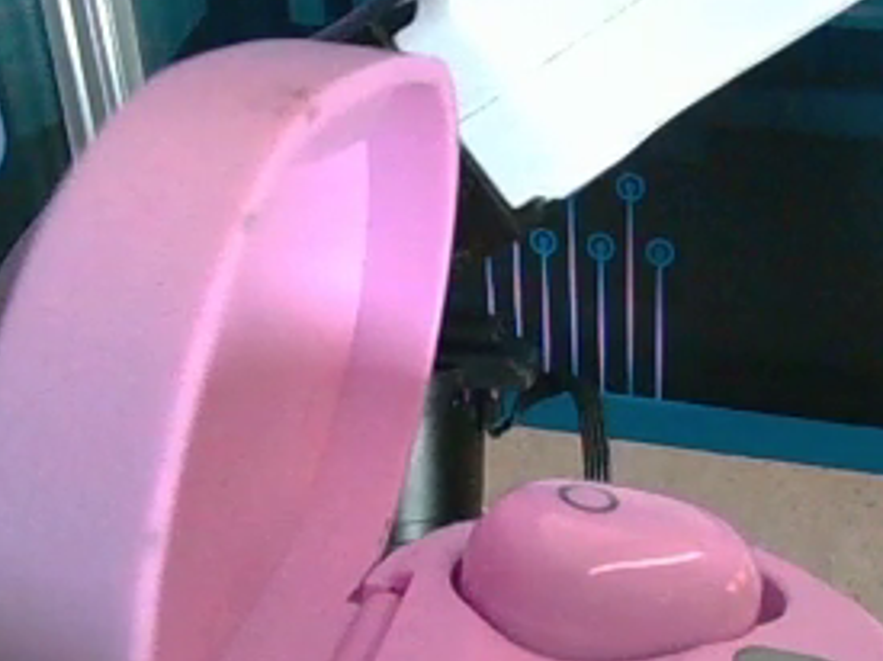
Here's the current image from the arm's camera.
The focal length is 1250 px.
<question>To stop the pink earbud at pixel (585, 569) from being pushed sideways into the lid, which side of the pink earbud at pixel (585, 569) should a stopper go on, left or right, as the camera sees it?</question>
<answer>left</answer>
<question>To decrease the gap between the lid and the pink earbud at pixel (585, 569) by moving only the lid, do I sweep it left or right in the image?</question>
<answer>right</answer>
